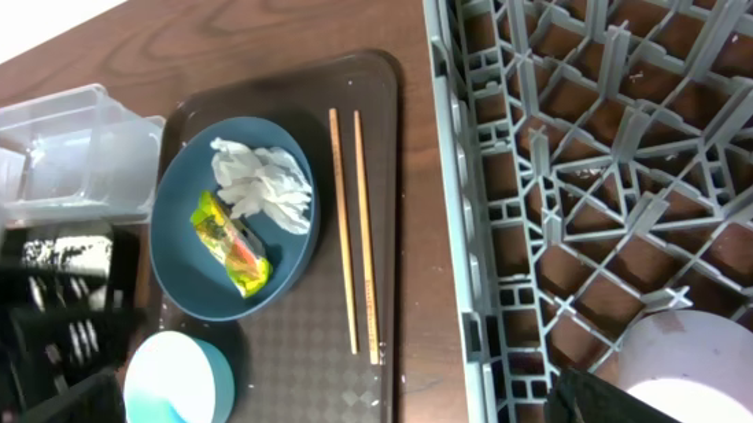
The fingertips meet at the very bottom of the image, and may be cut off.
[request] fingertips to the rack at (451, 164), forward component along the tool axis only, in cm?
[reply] approximately 21.1 cm
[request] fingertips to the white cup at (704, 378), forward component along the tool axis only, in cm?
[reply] approximately 8.9 cm
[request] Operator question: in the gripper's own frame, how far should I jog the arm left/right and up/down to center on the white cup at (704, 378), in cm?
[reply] right by 17.3 cm, then down by 6.9 cm
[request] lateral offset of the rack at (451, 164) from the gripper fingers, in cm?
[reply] right by 7.8 cm
